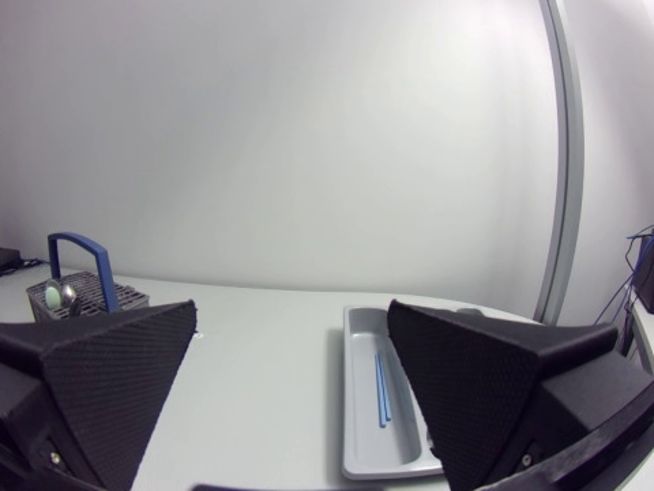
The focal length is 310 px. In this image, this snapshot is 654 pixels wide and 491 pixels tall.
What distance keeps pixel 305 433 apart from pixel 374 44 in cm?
83.1

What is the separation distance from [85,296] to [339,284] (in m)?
0.61

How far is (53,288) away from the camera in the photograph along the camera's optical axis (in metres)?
0.31

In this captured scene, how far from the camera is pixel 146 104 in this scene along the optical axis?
68.2 centimetres

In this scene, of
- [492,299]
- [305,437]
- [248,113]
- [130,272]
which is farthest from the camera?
[492,299]

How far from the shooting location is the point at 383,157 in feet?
2.45

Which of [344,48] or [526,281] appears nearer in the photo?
[344,48]

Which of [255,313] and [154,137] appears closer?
[255,313]

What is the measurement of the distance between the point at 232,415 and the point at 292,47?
792 mm

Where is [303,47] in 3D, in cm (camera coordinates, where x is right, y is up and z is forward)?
(-4.9, 49.9, 66.7)

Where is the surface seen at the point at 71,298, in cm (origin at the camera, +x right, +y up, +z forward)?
(-36.4, -8.3, 33.1)

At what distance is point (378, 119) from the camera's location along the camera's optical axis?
2.367 ft

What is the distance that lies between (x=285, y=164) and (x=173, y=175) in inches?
11.93

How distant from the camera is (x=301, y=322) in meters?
0.63

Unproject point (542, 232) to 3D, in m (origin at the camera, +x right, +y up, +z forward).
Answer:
(0.677, 0.030, 0.796)

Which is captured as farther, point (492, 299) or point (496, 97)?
point (492, 299)

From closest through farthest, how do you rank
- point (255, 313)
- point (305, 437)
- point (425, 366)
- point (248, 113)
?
point (425, 366)
point (305, 437)
point (255, 313)
point (248, 113)

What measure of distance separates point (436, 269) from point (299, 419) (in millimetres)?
595

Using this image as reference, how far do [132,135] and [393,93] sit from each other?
71.5 cm

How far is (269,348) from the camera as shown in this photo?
52.3cm

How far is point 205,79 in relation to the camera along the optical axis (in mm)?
677

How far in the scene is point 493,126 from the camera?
0.73 metres

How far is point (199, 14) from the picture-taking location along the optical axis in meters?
0.62
